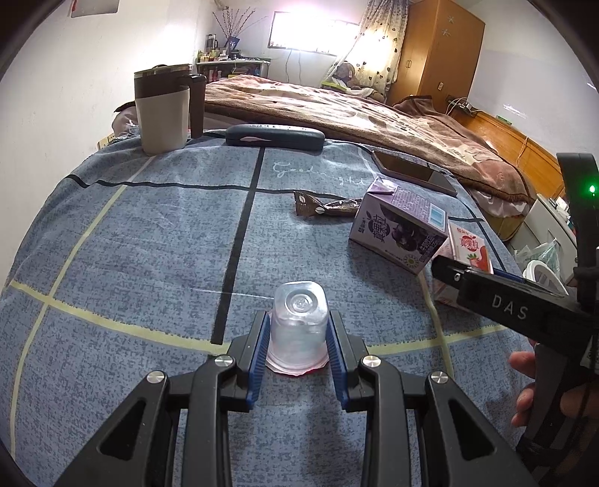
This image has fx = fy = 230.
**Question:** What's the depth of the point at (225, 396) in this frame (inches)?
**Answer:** 2.5 inches

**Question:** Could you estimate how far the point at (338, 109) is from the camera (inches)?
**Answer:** 35.3 inches

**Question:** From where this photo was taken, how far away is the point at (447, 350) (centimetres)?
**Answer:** 13.0 centimetres

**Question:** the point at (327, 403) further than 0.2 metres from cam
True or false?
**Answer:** False

